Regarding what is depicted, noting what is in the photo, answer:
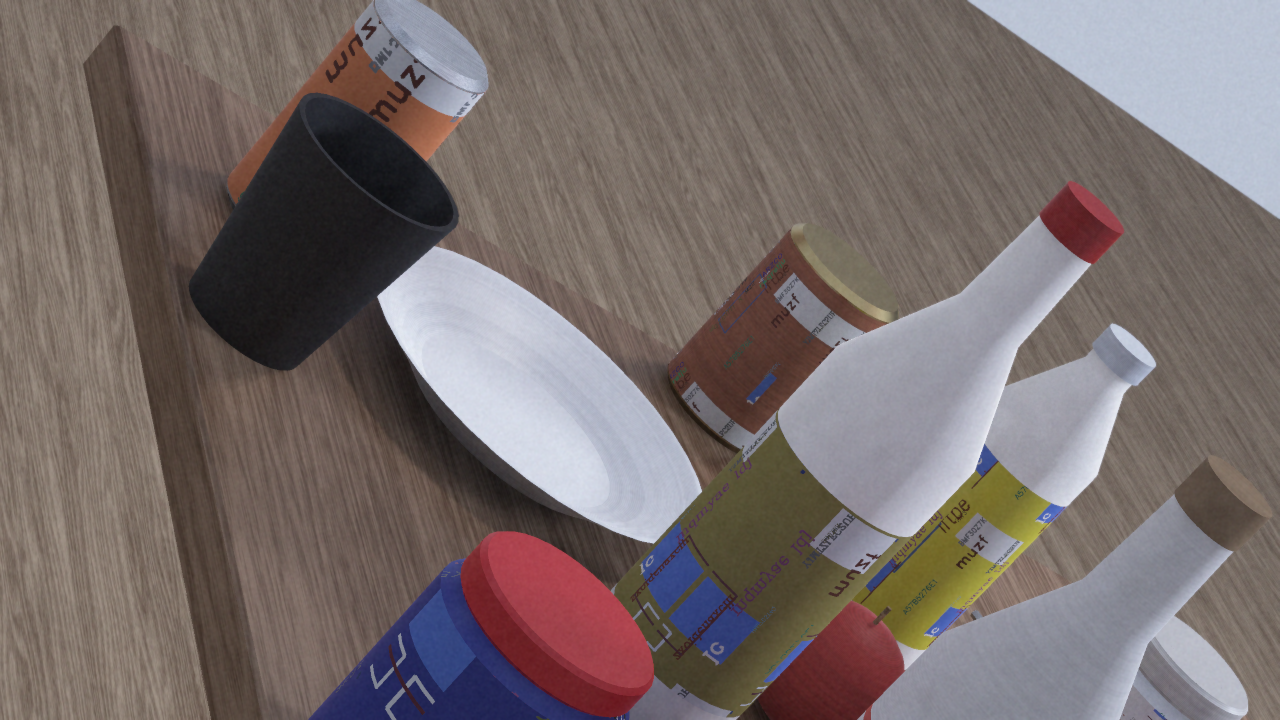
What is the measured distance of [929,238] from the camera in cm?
518.9

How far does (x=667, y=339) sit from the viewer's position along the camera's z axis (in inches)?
158.64

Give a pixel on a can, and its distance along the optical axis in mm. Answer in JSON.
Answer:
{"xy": [777, 332], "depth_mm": 1748}

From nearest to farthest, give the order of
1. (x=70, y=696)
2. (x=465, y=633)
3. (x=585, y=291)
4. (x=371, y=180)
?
(x=465, y=633)
(x=371, y=180)
(x=70, y=696)
(x=585, y=291)

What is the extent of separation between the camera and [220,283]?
145.2cm

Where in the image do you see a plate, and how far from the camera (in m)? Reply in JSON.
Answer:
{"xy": [537, 398], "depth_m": 1.638}

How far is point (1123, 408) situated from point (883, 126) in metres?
0.652

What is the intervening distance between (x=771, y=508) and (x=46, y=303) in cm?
172.7

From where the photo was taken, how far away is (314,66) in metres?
3.912

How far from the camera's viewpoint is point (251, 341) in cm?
145.4

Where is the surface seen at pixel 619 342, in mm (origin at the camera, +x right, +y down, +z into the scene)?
(-11, -9, 1787)

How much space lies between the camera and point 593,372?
5.495ft

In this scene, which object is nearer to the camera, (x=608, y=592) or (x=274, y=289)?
(x=608, y=592)

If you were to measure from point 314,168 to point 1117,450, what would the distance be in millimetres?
3693

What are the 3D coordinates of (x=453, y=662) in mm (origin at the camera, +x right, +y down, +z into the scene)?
(-64, 105, 1169)

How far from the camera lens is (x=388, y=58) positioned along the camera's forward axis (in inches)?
60.03

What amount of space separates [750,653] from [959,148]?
14.540ft

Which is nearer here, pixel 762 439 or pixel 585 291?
pixel 762 439

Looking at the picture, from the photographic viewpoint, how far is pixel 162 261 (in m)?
1.482
